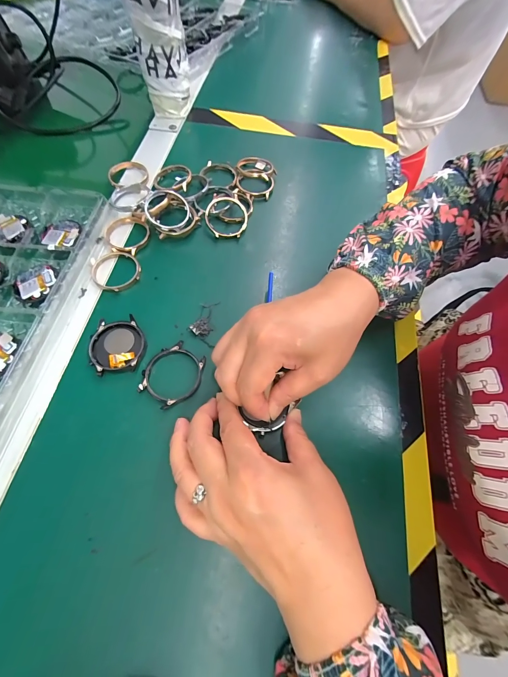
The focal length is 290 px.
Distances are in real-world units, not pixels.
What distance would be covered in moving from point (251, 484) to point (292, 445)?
5.3 centimetres

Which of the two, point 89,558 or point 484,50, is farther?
point 484,50

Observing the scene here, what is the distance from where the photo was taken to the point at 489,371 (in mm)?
197

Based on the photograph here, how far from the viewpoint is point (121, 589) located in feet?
0.59

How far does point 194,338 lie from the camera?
25.9cm

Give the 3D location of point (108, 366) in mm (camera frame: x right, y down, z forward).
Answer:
(-121, 24, 238)

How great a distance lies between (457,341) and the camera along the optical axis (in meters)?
0.23

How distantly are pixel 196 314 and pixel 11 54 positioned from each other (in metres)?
0.52

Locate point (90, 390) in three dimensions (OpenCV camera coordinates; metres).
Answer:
(-0.135, 0.043, 0.236)

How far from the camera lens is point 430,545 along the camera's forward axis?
20.0 centimetres

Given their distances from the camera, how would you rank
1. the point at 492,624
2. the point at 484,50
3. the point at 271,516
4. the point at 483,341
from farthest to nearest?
1. the point at 484,50
2. the point at 492,624
3. the point at 483,341
4. the point at 271,516

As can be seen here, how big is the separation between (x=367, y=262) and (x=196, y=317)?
0.15 metres

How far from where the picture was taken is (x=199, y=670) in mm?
168

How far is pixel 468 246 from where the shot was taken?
24.7 cm

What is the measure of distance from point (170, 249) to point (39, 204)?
15.9 cm

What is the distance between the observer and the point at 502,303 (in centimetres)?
20.4

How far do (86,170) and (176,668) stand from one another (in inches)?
27.96

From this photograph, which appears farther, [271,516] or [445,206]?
[445,206]

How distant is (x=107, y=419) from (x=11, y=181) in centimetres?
54.3

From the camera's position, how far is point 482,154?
0.24 m

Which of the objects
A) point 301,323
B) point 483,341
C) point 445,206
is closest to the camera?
point 301,323

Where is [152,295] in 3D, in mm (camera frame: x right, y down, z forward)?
(-100, -42, 279)
